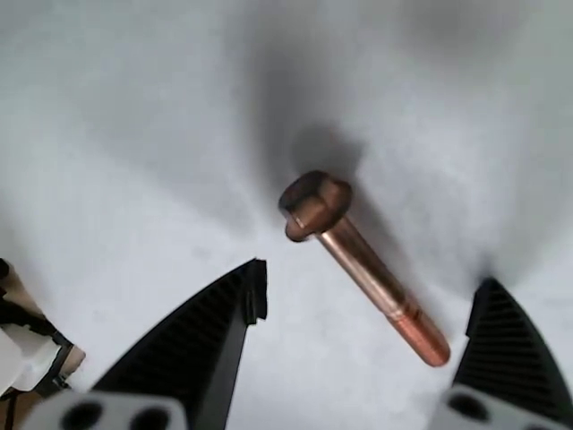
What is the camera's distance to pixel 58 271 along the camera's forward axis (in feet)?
0.657

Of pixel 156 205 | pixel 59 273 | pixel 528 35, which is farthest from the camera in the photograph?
pixel 59 273

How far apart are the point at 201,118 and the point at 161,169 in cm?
2.8

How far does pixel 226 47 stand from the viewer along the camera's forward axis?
0.350 feet

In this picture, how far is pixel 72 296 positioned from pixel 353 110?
0.587 feet

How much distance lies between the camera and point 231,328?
0.105 metres

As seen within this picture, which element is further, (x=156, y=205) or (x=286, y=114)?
(x=156, y=205)

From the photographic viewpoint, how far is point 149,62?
0.381 feet

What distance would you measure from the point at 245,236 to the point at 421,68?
0.079m

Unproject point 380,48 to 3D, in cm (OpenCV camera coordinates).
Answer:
(2.2, -3.9, 9.6)

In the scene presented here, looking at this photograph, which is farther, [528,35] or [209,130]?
[209,130]

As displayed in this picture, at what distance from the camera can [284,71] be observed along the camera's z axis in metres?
0.106

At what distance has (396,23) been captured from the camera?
3.61 inches

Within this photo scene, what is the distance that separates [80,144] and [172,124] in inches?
1.68

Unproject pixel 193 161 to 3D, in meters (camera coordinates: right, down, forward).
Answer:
(-0.030, -0.017, 0.132)

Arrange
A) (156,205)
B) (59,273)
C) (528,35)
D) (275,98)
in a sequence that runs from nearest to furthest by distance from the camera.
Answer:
(528,35), (275,98), (156,205), (59,273)

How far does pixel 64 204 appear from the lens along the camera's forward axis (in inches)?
6.61

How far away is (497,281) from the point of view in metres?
0.117

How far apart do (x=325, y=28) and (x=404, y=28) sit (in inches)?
0.72

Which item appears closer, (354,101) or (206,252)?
(354,101)

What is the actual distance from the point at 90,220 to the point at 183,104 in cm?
7.8

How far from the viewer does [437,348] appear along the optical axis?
0.137m

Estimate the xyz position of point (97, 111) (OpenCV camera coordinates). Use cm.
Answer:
(-6.2, -3.4, 13.3)
